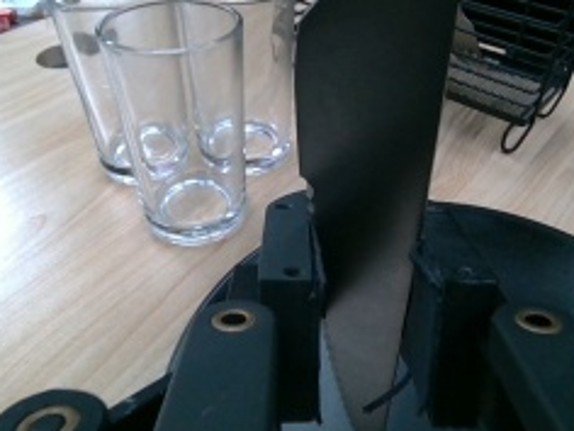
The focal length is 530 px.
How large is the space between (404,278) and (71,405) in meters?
0.053

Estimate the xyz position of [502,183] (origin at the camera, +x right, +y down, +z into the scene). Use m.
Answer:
(0.135, -0.020, 0.324)

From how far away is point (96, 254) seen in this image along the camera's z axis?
0.917ft

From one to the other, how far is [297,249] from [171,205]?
19.0cm

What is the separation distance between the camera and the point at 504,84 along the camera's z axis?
377mm

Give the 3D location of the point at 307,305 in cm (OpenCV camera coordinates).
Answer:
(0.3, 1.3, 7.9)

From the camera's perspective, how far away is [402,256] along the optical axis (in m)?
0.087

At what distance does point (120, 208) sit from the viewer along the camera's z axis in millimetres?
306

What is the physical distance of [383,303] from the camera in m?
0.095

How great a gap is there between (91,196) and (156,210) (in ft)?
0.215

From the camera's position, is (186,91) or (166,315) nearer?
(186,91)

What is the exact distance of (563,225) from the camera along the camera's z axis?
297mm

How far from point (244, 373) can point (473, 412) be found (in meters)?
0.041

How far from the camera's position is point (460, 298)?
0.076 metres

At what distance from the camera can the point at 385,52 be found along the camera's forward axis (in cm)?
7.5

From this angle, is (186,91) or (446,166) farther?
(446,166)

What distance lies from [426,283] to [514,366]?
2.0cm

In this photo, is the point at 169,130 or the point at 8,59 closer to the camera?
the point at 169,130

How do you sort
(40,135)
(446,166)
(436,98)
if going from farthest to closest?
(40,135) → (446,166) → (436,98)

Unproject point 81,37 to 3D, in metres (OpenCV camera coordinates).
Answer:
(-0.099, -0.086, 0.257)

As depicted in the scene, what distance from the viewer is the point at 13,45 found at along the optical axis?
1.533 ft

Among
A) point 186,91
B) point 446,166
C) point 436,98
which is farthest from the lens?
point 446,166

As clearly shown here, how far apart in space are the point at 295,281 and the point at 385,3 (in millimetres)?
41
